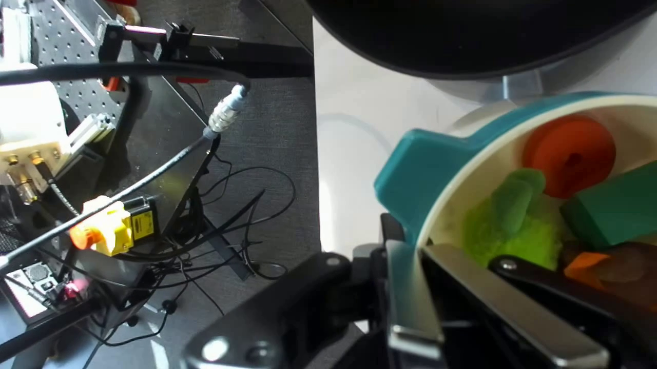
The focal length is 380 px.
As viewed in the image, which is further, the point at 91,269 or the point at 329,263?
the point at 91,269

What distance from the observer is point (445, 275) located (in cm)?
11.8

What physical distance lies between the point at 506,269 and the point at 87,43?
0.598 m

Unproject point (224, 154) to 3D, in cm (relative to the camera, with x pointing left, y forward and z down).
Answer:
(40.4, 143.5, -12.5)

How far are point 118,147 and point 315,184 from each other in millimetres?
752

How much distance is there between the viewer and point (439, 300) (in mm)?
93

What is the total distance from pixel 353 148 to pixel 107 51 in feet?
1.334

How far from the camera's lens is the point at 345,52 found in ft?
0.817

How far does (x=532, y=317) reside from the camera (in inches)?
3.44

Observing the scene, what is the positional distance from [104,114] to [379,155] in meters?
0.475

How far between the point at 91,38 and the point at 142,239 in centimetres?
29.1

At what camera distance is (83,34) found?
1.692 ft

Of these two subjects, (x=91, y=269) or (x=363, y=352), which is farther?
(x=91, y=269)

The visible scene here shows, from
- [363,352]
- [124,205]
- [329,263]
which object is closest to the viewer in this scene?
[363,352]

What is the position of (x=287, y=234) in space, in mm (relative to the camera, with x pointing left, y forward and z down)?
(158, 1398, 180)

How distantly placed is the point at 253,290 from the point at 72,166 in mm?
1078

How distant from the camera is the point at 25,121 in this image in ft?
1.781

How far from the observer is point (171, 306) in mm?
1816

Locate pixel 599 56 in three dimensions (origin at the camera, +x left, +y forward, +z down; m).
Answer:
(-0.129, 0.181, -0.063)

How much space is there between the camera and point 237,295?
1.622 m

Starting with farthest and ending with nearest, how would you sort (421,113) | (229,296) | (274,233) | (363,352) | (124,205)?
(229,296) → (274,233) → (124,205) → (421,113) → (363,352)

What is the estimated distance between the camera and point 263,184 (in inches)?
54.41
